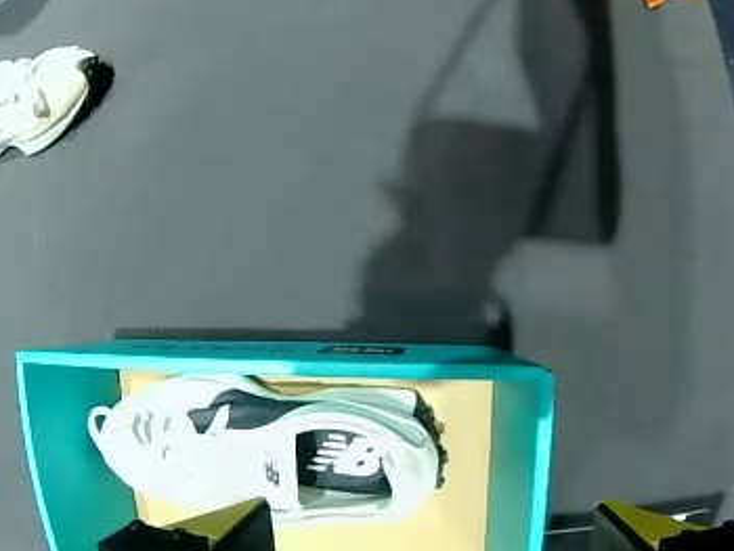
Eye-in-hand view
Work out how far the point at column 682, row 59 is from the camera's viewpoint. About 36.0 centimeters
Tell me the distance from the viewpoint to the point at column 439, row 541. About 34.1 centimeters
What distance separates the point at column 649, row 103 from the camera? About 36.0 centimeters
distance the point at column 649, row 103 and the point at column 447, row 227 About 25.1 centimeters
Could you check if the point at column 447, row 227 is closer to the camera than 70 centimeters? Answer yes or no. Yes
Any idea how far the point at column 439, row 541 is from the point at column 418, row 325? About 19.7 centimeters
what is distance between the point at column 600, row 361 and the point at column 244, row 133 About 38.7 centimeters
